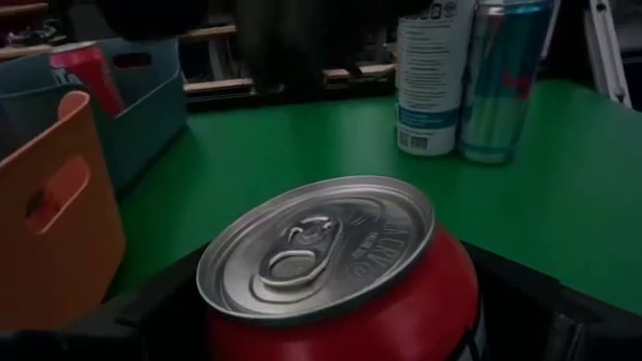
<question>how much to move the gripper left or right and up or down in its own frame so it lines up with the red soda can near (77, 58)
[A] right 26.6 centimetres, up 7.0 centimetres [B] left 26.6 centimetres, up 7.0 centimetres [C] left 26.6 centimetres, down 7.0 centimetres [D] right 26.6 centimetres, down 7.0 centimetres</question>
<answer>B</answer>
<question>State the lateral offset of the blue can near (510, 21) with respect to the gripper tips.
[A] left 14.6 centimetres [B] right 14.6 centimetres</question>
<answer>B</answer>
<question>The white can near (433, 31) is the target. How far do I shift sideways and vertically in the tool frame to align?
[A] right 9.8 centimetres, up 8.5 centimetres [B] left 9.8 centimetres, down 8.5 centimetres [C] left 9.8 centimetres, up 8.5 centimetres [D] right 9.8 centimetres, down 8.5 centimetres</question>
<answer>A</answer>
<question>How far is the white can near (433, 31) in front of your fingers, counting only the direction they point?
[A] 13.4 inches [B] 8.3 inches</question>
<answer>B</answer>
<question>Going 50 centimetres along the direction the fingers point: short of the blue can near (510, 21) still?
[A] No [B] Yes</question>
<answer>A</answer>
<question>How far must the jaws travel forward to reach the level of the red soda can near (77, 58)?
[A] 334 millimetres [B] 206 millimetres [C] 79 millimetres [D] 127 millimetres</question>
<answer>A</answer>
